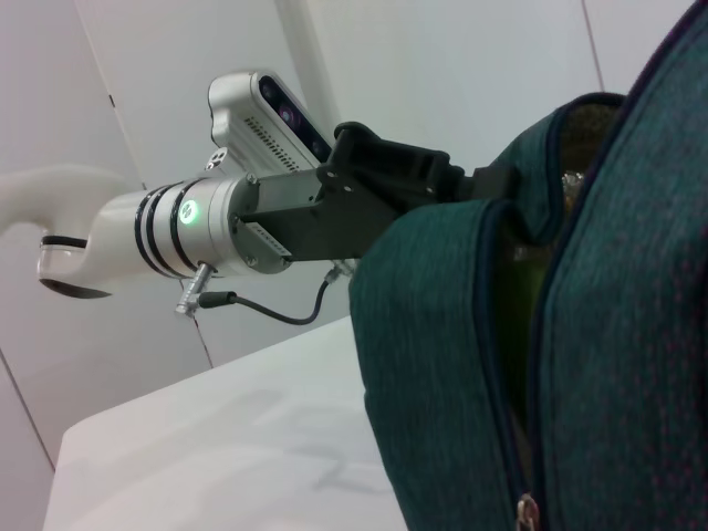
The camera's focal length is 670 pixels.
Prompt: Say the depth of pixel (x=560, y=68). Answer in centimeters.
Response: 66.1

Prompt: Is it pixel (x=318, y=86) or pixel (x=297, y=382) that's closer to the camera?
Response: pixel (x=297, y=382)

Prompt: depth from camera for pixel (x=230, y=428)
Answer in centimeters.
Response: 55.9

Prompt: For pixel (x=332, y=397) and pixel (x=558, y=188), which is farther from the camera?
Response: pixel (x=332, y=397)

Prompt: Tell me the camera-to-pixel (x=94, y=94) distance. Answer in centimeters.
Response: 125.6

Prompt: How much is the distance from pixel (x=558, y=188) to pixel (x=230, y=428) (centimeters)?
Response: 39.2

